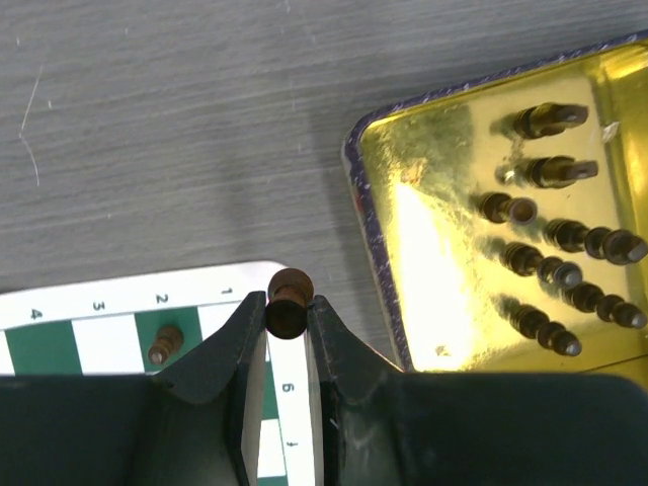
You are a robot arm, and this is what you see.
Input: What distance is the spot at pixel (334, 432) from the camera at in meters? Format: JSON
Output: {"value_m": 0.050}
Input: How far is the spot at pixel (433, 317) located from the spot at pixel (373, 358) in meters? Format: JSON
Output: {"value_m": 0.174}
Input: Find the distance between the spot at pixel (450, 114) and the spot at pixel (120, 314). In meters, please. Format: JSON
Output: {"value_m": 0.212}
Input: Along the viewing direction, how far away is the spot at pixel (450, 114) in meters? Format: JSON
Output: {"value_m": 0.235}
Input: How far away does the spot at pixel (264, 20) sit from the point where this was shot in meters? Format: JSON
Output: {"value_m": 0.225}
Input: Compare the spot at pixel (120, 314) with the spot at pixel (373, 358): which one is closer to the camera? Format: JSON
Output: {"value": "spot at pixel (373, 358)"}
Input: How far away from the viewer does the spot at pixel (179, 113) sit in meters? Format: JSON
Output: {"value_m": 0.229}
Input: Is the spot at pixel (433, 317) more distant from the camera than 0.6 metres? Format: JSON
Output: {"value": false}
